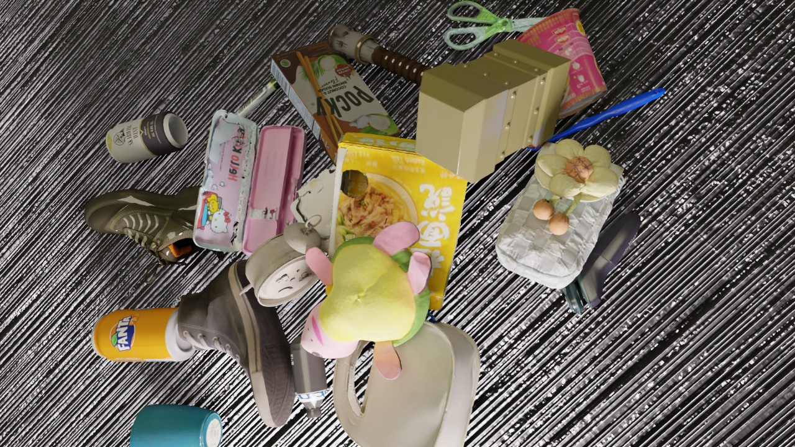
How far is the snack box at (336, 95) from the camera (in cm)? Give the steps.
Opposite edges: (323, 40), (392, 136)
Physical size ≈ 16.7 cm
Apparent size = √((392 − 323)² + (136 − 40)²) = 118 px
Focal length ≈ 570 px
Depth = focal length × physical size / apparent size = 570 × 16.7 / 118 = 80.7 cm
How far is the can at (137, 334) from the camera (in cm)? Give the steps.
Opposite edges: (93, 349), (192, 345)
Physical size ≈ 14.8 cm
Apparent size = √((192 − 93)² + (349 − 345)²) = 99 px
Depth = focal length × physical size / apparent size = 570 × 14.8 / 99 = 85.2 cm
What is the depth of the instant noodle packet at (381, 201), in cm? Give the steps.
Opposite edges: (346, 134), (439, 308)
Physical size ≈ 25.5 cm
Apparent size = √((439 − 346)² + (308 − 134)²) = 197 px
Depth = focal length × physical size / apparent size = 570 × 25.5 / 197 = 73.8 cm
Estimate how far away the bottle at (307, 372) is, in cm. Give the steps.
Opposite edges: (299, 336), (309, 418)
Physical size ≈ 11.4 cm
Apparent size = √((309 − 299)² + (418 − 336)²) = 83 px
Depth = focal length × physical size / apparent size = 570 × 11.4 / 83 = 78.3 cm
